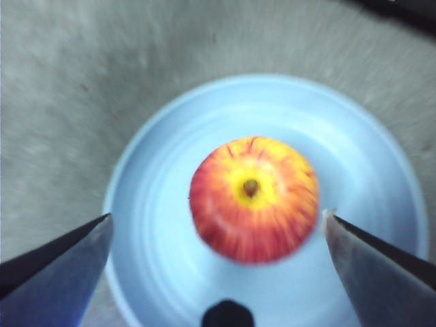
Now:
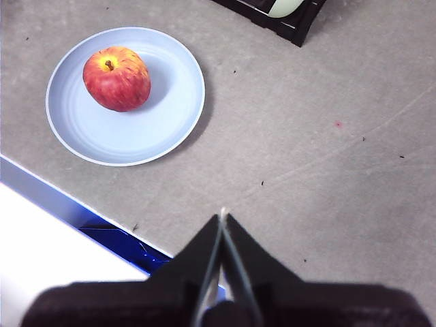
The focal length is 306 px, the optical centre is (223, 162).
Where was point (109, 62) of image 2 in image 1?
[254, 185]
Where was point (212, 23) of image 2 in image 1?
[402, 69]
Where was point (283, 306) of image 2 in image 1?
on the gripper
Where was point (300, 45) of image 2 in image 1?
out of view
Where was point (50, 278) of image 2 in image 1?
out of view
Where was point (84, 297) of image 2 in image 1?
on the gripper
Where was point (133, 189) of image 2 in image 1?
out of view
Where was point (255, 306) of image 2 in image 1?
on the gripper
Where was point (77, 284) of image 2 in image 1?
on the gripper
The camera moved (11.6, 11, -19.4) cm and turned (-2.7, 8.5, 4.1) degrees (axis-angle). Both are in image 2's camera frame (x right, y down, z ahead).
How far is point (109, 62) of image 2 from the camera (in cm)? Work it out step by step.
In image 1: (254, 185)
Lens distortion: small
Without the rotation = (254, 185) rotated by (2.7, -8.5, -4.1) degrees = (210, 170)
Disparity in y = 170 − 62 = 108 px
Pixels from centre = 170 − 162 = 8 px
Depth = (focal length × move down − pixels from centre × move ahead) / disparity = (306 × 11 − 8 × (-19.4)) / 108 = (3366 − (-155.2)) / 108 = 3521.2 / 108 = 32.6 cm
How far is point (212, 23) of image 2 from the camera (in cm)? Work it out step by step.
In image 1: (402, 69)
Lens distortion: small
Without the rotation = (402, 69) rotated by (2.7, -8.5, -4.1) degrees = (341, 50)
Disparity in x = 341 − 212 = 129 px
Pixels from centre = 341 − 223 = 118 px
Depth = (focal length × move right − pixels from centre × move ahead) / disparity = (306 × 11.6 − 118 × (-19.4)) / 129 = (3549.6 − (-2289.2)) / 129 = 5838.8 / 129 = 45.3 cm
